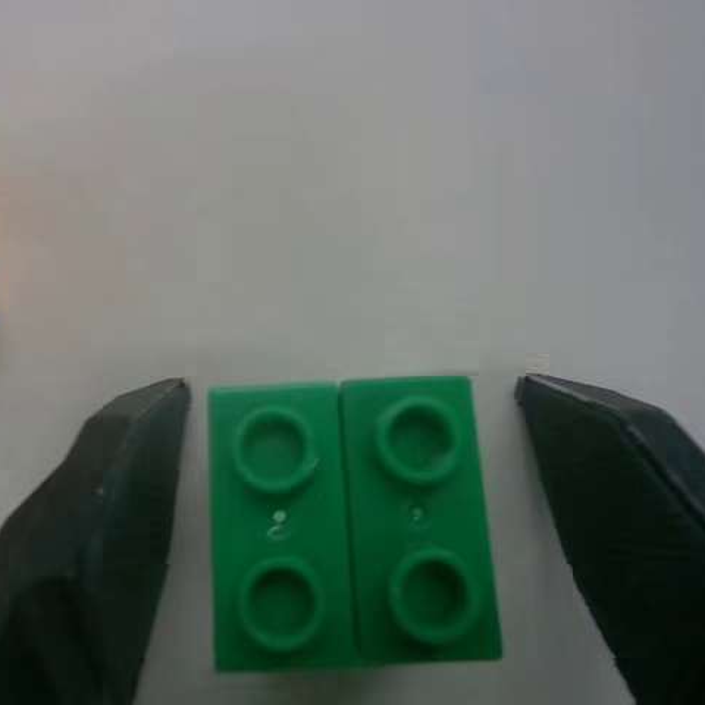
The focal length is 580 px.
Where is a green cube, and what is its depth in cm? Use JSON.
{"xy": [419, 542], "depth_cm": 7.4}
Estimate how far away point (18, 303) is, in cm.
11.1
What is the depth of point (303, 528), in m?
0.075
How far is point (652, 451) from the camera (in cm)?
6.8
